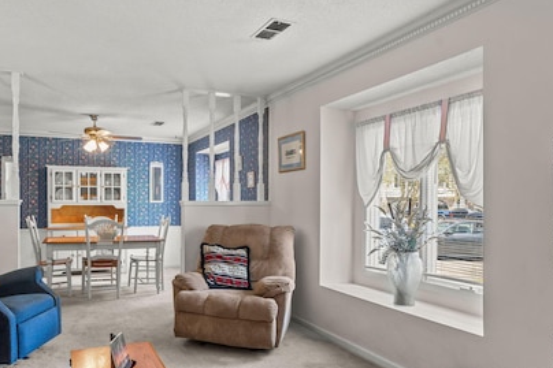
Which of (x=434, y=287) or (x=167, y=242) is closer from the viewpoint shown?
(x=434, y=287)

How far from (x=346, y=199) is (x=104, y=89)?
3003mm

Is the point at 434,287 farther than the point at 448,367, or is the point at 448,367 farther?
the point at 434,287

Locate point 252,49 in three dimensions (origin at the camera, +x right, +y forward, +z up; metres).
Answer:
(-0.22, 3.63, 1.12)

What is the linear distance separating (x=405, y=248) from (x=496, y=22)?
158 cm

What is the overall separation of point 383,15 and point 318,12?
0.45m

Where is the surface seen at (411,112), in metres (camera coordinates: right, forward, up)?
(1.08, 3.64, 0.57)

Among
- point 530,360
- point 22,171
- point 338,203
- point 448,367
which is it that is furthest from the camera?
point 22,171

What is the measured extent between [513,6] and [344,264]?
2.53 metres

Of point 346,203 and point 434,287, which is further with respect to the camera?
point 346,203

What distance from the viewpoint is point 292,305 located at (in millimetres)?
4523

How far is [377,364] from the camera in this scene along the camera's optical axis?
3.26 m

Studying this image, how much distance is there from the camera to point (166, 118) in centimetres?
653

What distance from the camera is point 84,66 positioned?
12.9 feet

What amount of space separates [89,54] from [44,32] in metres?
0.52

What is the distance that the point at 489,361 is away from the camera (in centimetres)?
252

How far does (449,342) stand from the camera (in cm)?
275

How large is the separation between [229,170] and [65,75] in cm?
315

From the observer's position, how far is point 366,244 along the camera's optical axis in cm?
414

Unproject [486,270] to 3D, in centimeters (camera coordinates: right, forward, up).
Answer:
(123, 263, -52)

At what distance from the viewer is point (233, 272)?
13.2 feet

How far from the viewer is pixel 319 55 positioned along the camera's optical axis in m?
3.80

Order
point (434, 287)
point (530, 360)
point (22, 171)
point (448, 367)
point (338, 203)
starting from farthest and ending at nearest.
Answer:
point (22, 171)
point (338, 203)
point (434, 287)
point (448, 367)
point (530, 360)
